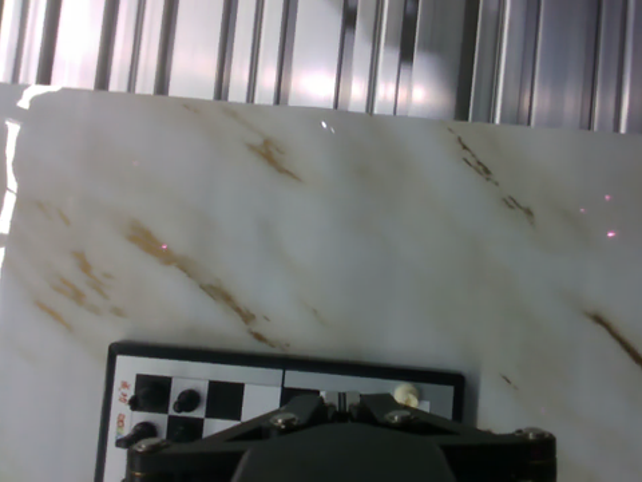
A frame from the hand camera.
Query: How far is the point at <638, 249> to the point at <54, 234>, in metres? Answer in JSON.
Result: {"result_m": 0.374}
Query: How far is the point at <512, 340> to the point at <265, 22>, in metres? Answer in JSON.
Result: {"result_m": 0.262}
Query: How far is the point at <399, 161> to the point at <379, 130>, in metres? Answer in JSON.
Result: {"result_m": 0.024}
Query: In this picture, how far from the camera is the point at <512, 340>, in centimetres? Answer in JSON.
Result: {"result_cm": 37.5}
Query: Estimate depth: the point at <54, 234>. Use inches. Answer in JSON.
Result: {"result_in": 15.9}
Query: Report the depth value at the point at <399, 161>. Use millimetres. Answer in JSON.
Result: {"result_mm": 388}
